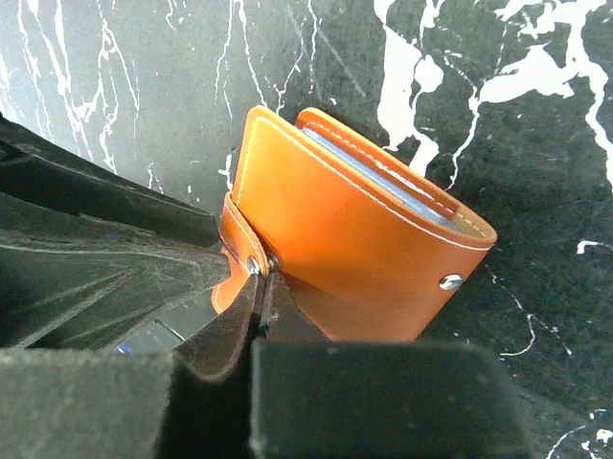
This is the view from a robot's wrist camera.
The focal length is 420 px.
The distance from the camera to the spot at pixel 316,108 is 14 centimeters.
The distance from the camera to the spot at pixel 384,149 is 13 centimeters.
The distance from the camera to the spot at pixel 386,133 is 12 centimeters.
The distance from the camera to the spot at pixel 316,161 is 12 centimeters.
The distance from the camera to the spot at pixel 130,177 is 23 centimeters.
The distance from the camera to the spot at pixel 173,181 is 20 centimeters.
